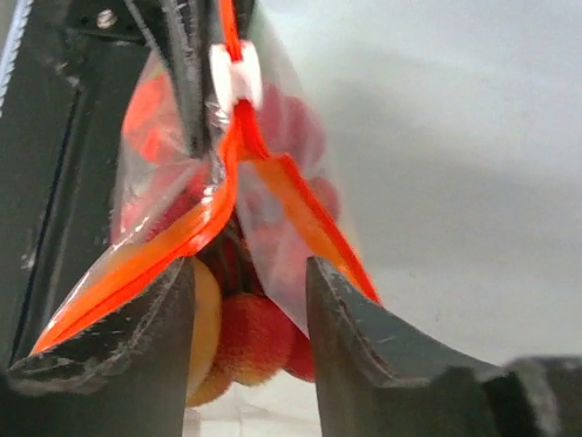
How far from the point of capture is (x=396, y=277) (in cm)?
40.7

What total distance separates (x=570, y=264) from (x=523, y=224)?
0.05m

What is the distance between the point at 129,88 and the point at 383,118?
0.704 ft

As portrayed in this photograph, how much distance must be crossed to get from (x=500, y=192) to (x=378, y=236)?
110 millimetres

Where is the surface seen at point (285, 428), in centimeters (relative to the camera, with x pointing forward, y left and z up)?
(37.6, 0.5, -15.5)

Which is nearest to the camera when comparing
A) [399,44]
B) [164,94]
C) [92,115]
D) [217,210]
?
[217,210]

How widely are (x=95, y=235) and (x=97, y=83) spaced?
128 mm

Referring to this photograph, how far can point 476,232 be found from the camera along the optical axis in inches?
16.56

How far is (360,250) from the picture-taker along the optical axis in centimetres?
40.7

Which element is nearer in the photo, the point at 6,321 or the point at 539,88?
the point at 6,321

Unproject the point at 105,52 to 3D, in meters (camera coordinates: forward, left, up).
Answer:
(0.415, 0.159, 0.141)

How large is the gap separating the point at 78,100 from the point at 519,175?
0.37 m

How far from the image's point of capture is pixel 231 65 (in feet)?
0.41

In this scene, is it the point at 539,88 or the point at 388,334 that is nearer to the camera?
the point at 388,334

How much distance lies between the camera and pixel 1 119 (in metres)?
0.39

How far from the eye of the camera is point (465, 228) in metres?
0.42

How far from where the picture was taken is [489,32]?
0.46 metres

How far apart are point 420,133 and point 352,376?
37.9 cm

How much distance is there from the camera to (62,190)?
0.39 m

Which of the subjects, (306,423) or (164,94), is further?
(306,423)

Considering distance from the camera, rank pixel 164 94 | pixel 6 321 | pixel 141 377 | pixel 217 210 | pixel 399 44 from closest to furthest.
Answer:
pixel 141 377, pixel 217 210, pixel 164 94, pixel 6 321, pixel 399 44

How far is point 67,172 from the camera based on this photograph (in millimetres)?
390

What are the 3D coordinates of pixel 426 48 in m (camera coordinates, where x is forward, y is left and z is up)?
(0.448, -0.118, 0.149)
